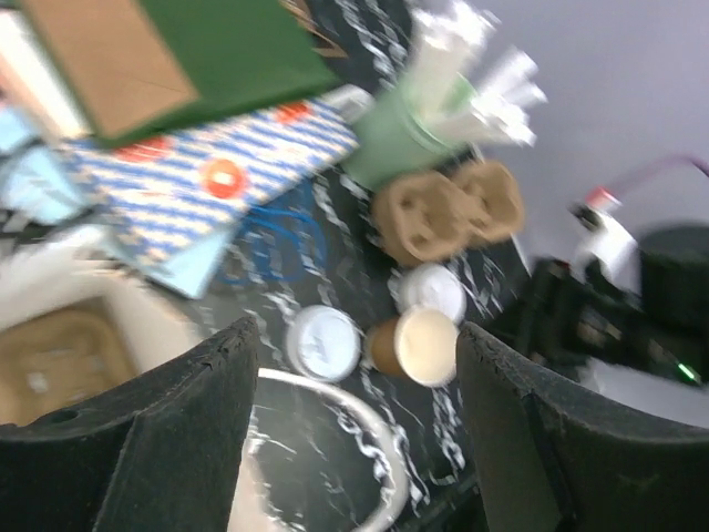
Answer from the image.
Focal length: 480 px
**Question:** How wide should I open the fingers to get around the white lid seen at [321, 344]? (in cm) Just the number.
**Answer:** 8.9

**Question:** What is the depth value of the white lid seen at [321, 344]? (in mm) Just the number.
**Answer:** 559

